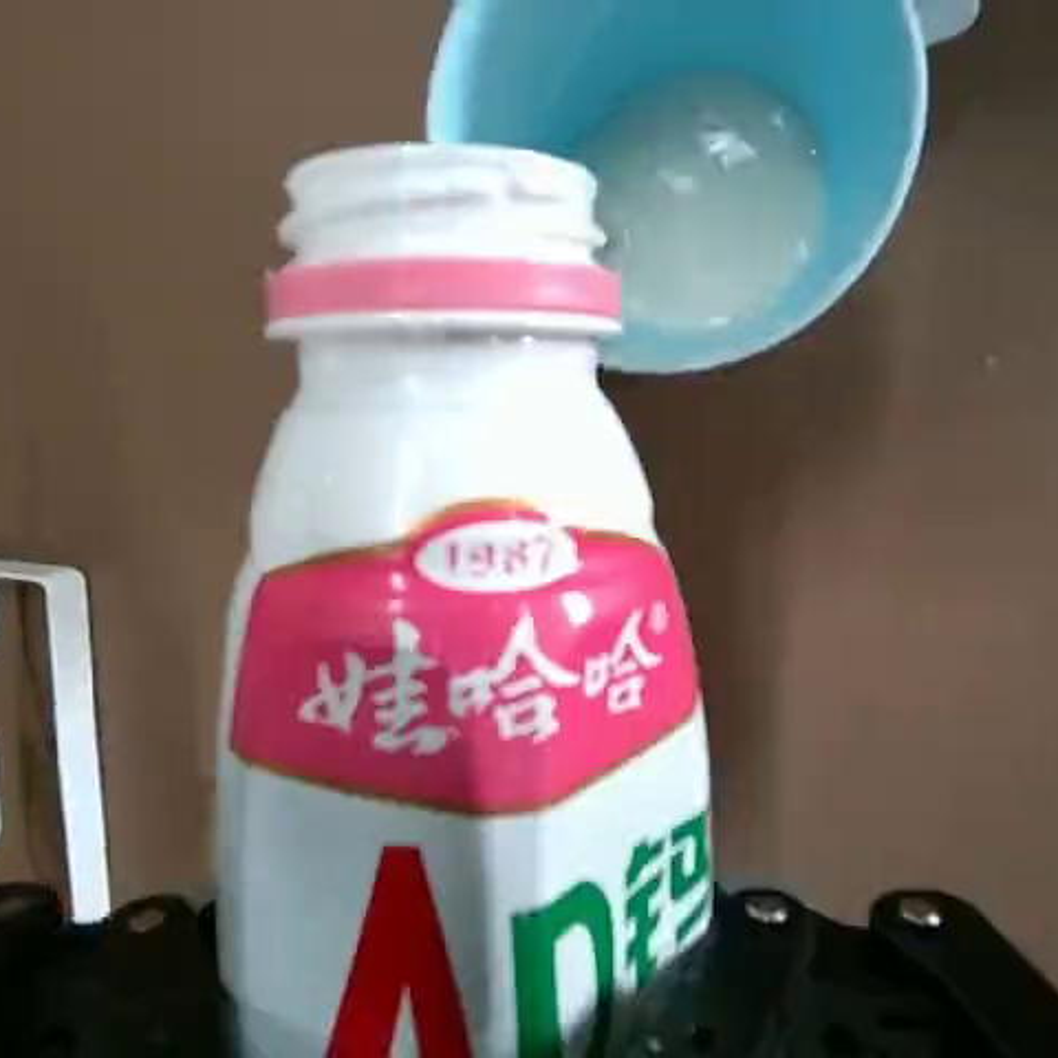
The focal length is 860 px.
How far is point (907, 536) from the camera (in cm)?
21.2
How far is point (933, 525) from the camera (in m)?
0.210
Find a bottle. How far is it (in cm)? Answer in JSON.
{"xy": [466, 730], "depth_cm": 7.4}
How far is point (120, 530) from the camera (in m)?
0.263
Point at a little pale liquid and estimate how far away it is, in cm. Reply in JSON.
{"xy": [695, 186], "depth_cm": 19.9}
